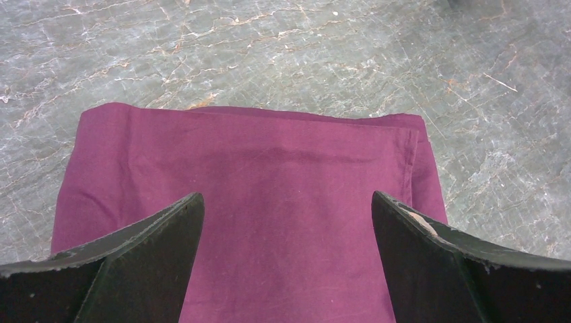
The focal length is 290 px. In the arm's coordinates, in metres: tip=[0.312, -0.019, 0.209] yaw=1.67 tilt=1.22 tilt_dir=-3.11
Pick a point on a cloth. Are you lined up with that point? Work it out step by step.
Cloth: pixel (286, 169)
Where the gripper would land, going straight down: (260, 228)
Error right in the image ≈ 0.024 m
Error up in the image ≈ 0.057 m
Image right, in the arm's axes = (cos(yaw), sin(yaw)) = (cos(1.67), sin(1.67)) = (-0.099, 0.995)
Image up, in the arm's axes = (-sin(yaw), cos(yaw)) = (-0.995, -0.099)
Move = error right * image right + error up * image up = 0.024 * (-0.099, 0.995) + 0.057 * (-0.995, -0.099) = (-0.059, 0.018) m
Target = tip + move = (0.312, -0.019) + (-0.059, 0.018) = (0.253, -0.001) m
Distance to move = sqrt((-0.059)^2 + 0.018^2) = 0.062 m
Lined up (within 0.02 m)? 0.062 >= 0.02, so no
